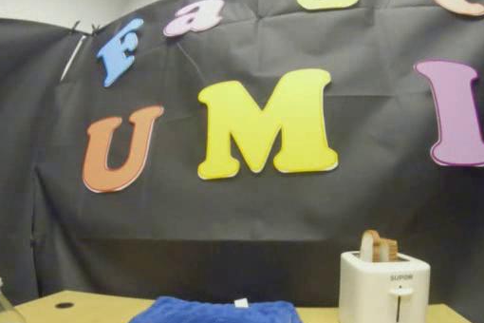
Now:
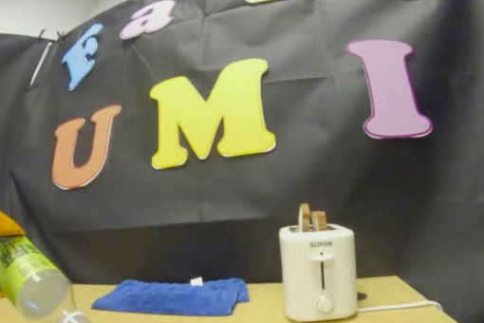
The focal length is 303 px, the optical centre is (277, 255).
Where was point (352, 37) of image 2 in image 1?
[417, 56]
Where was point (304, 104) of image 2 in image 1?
[368, 122]
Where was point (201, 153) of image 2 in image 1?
[255, 166]
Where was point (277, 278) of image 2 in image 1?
[330, 304]
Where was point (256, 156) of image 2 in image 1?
[316, 174]
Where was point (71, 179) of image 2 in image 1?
[104, 181]
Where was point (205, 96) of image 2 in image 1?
[261, 105]
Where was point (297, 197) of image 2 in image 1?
[358, 221]
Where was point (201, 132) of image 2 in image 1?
[256, 143]
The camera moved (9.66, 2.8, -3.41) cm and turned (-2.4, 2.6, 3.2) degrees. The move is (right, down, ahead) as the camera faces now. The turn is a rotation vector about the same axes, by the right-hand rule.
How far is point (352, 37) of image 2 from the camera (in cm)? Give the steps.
Same point in image 1: (417, 56)
Lens distortion: too large to triangulate
Estimated depth: about 56.5 cm
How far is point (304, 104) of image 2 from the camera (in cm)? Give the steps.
Same point in image 1: (368, 122)
Lens distortion: too large to triangulate
Estimated depth: about 64.1 cm
